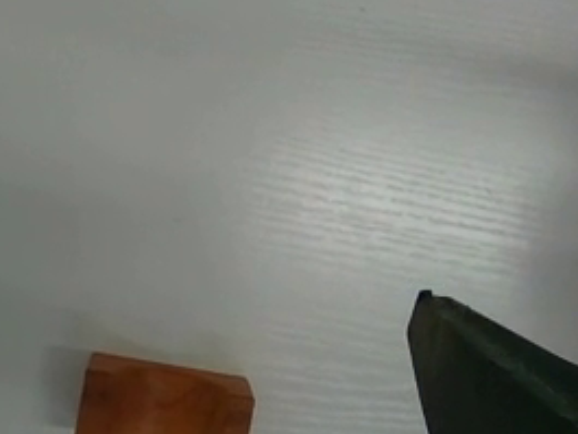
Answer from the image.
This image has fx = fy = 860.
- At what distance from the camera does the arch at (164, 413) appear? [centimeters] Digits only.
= 30
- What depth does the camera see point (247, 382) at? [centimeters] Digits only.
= 32
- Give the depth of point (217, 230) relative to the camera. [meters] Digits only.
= 0.32
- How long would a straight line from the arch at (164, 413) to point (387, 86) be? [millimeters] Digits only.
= 145
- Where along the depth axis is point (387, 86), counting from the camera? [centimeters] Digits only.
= 32
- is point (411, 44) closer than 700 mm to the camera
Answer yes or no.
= yes
